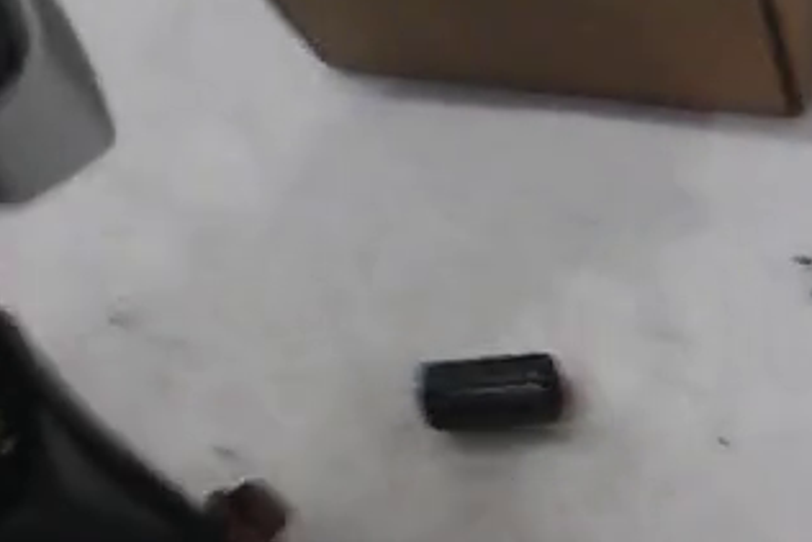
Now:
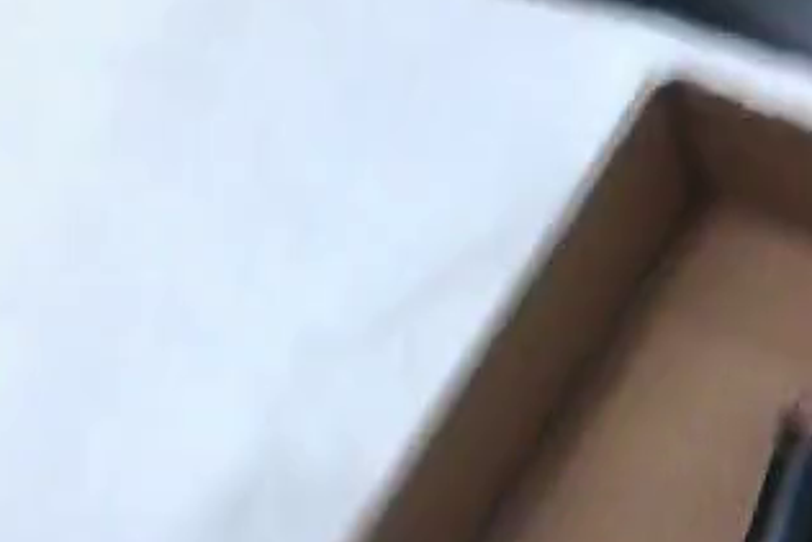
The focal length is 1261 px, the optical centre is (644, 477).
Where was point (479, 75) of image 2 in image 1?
out of view
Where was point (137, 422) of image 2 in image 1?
out of view
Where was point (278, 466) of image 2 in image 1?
out of view
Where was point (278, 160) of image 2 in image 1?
out of view
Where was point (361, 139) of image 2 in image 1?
out of view
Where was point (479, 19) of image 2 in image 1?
out of view
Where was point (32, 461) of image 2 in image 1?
out of view
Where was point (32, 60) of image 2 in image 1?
out of view
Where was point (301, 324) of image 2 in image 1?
out of view
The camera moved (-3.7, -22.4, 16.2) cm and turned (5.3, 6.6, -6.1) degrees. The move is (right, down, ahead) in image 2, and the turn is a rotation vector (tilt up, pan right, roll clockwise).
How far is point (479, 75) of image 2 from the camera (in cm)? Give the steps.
Match in image 1: out of view, so can't triangulate
Estimated depth: about 35.8 cm
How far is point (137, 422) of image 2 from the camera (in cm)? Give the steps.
Match in image 1: out of view, so can't triangulate
Estimated depth: about 32.6 cm
